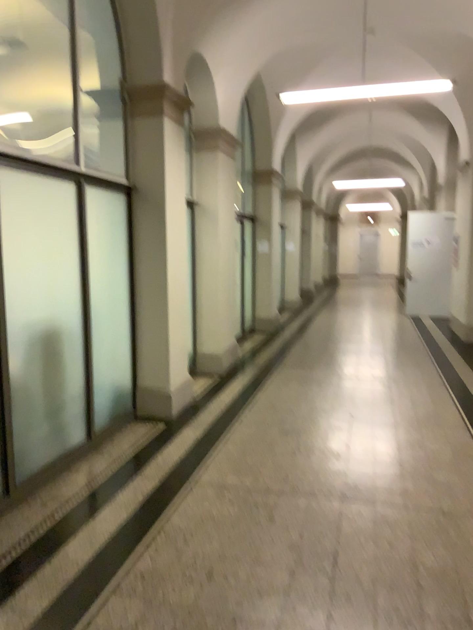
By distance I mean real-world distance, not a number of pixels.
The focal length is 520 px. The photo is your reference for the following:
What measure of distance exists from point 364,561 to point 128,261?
318cm

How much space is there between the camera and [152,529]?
3.11 metres

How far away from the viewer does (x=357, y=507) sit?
3.38 m

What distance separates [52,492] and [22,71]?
2.73m

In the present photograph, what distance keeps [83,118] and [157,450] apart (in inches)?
107

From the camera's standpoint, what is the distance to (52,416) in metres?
3.66

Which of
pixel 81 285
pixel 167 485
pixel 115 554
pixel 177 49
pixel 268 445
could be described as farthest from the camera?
pixel 177 49

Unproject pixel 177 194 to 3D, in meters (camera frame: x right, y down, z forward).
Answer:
(-0.55, -1.08, 4.94)

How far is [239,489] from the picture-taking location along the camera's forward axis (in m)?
3.63

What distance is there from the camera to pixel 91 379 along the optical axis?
13.7 feet

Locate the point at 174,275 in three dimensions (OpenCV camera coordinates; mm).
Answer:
(-577, -309, 4977)

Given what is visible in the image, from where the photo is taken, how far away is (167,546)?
115 inches

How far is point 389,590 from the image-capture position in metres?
2.54

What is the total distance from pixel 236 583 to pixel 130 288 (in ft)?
9.53

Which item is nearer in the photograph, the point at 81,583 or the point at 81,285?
the point at 81,583

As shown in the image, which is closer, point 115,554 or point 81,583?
point 81,583

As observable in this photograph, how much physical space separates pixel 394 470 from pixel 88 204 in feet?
10.2

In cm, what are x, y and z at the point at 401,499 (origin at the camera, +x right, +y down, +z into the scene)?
(111, 128, 350)

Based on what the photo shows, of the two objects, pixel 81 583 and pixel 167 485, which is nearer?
pixel 81 583

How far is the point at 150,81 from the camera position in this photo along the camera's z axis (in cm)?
468

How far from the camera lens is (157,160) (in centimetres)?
475

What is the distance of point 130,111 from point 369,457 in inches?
144

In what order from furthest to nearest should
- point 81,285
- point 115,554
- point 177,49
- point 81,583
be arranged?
point 177,49
point 81,285
point 115,554
point 81,583
